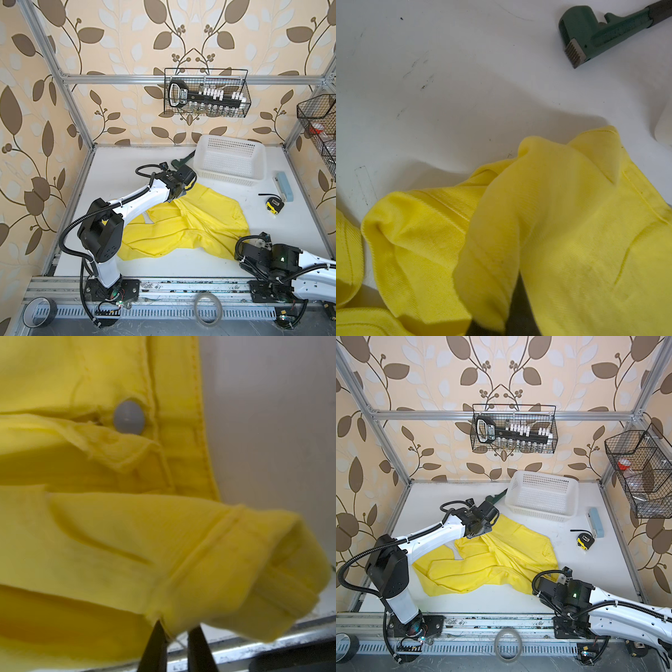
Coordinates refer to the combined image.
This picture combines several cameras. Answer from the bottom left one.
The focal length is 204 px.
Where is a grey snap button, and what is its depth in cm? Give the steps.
Location: (128, 417)
Edge pixels: (113, 414), (146, 418)
Size in the image = sqrt((146 - 113)^2 + (418 - 414)^2) = 33 px
Actual size: about 1.7 cm
Distance from the camera = focal length * actual size / size in the image = 204 * 1.7 / 33 = 10.5 cm
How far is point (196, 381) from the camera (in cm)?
10.4
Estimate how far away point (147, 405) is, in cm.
10.4
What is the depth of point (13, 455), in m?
0.112
